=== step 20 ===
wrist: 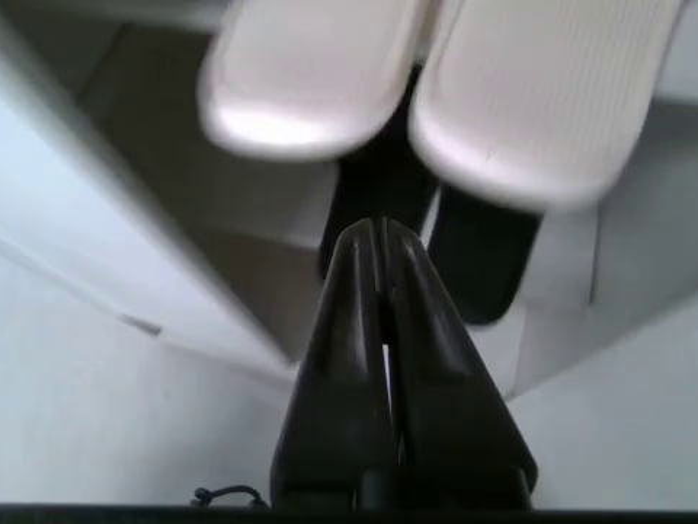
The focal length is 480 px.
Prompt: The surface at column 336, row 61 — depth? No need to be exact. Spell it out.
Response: Twenty centimetres

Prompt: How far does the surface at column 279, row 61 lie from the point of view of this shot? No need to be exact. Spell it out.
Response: Twenty-one centimetres

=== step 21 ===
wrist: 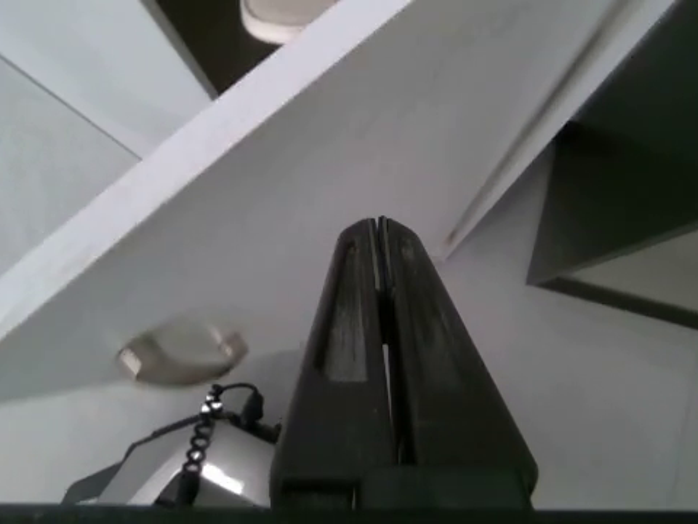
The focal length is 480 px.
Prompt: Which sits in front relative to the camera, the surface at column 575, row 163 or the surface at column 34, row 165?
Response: The surface at column 575, row 163

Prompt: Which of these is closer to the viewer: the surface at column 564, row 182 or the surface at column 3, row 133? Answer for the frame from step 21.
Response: The surface at column 564, row 182

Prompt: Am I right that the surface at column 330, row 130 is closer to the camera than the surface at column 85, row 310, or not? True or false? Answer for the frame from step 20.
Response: True

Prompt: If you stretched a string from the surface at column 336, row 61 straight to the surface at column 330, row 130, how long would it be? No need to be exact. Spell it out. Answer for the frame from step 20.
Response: Three centimetres

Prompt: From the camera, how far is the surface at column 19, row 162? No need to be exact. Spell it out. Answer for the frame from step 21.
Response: Ninety-nine centimetres

